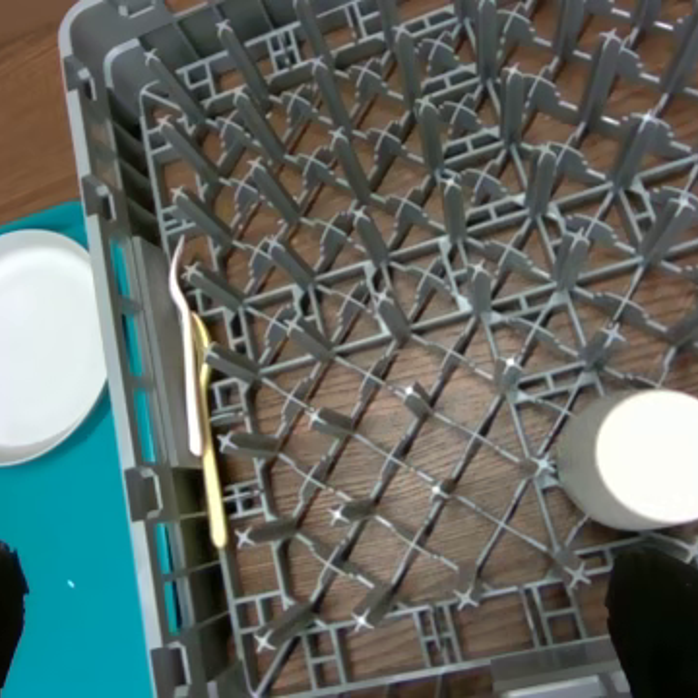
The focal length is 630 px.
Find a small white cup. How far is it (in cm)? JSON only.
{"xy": [650, 444], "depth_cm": 27.1}
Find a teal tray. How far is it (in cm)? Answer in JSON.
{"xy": [45, 505], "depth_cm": 47.0}
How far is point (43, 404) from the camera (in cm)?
48.7
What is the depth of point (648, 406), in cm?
27.4
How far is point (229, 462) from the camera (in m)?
0.427
